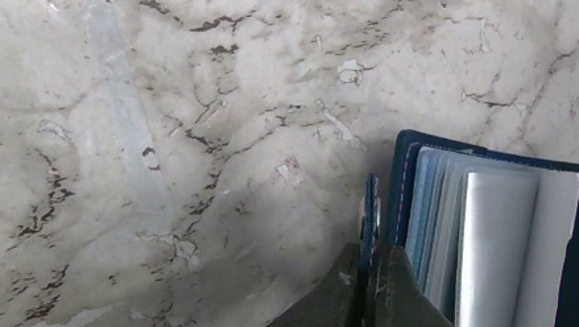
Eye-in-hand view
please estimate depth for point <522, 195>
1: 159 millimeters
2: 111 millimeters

1

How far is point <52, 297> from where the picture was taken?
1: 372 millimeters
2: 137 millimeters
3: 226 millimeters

2

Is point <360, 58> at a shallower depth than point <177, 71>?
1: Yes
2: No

2

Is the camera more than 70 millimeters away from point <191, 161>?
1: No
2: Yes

2

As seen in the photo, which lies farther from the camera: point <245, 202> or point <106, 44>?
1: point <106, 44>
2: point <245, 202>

2

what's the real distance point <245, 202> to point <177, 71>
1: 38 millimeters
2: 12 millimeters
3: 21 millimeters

1

